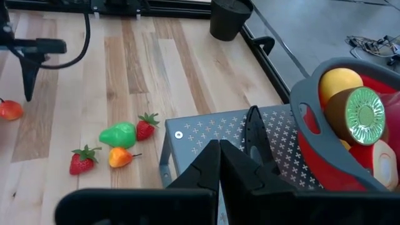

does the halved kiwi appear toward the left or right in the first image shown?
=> Right
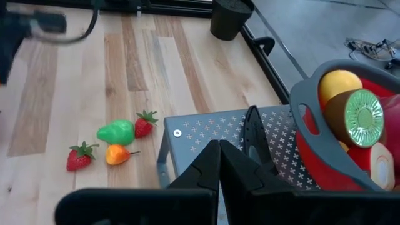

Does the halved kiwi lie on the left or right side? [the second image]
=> Right
